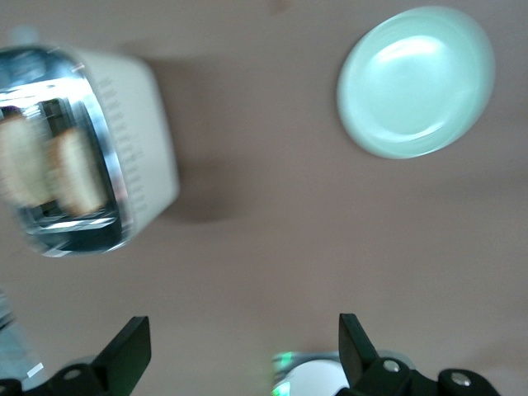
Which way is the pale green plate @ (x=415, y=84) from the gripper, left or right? Right for the pale green plate @ (x=415, y=84).
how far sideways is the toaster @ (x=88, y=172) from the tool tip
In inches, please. Probably 7.6in left.
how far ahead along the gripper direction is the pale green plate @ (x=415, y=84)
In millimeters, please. The pale green plate @ (x=415, y=84) is 319mm ahead.
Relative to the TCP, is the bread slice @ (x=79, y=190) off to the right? No
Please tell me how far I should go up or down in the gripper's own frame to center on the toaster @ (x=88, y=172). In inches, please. It's 3.0in up in the gripper's frame.
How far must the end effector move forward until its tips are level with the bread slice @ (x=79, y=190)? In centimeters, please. The bread slice @ (x=79, y=190) is 19.7cm ahead.
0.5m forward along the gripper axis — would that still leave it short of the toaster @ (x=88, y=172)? No
